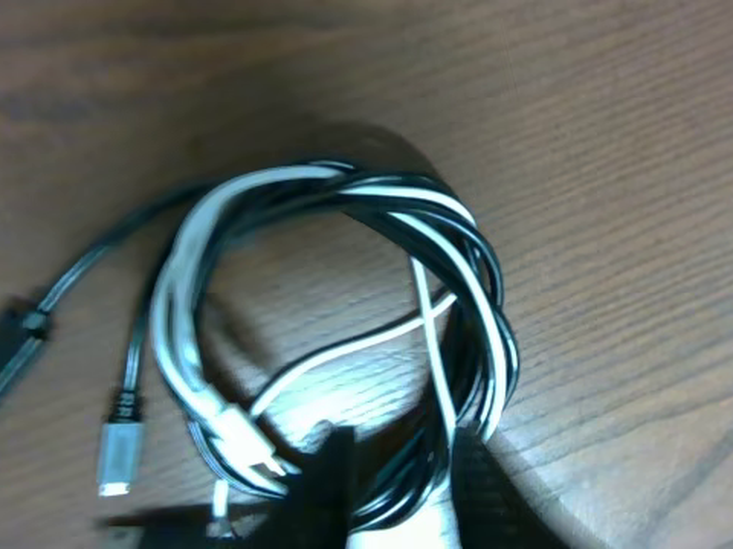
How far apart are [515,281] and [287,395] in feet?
0.289

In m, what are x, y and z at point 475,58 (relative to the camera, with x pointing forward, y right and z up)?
(0.165, 0.037, 0.073)

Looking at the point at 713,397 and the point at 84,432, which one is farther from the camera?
the point at 713,397

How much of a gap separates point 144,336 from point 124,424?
0.029 meters

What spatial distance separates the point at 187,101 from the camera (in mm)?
156

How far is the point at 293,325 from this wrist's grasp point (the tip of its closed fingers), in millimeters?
80

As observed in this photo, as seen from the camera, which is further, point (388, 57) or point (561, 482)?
point (561, 482)

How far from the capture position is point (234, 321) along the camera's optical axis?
0.539 ft

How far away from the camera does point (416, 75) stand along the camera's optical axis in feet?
0.535

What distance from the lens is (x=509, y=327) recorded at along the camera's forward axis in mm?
162

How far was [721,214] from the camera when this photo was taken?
18.1 centimetres

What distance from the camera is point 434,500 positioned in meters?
0.178

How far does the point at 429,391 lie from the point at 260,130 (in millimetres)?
104

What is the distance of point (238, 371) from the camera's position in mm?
166

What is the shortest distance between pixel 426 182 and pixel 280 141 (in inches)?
1.91

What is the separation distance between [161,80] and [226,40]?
0.92 inches

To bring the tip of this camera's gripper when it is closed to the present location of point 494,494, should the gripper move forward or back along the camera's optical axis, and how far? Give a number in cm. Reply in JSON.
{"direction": "back", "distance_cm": 3.0}

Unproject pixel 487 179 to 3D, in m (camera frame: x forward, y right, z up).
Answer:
(0.169, 0.042, 0.033)

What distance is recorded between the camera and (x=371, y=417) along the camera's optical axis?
0.173m

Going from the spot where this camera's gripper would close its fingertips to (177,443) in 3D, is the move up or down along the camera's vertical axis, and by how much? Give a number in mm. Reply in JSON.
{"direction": "down", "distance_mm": 21}

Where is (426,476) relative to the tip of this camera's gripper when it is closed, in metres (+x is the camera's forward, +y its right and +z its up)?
(0.072, 0.014, -0.035)

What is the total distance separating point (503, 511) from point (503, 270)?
12.0cm

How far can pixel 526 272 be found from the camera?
0.571 ft

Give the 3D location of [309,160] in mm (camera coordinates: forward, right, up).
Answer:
(159, -18, 36)
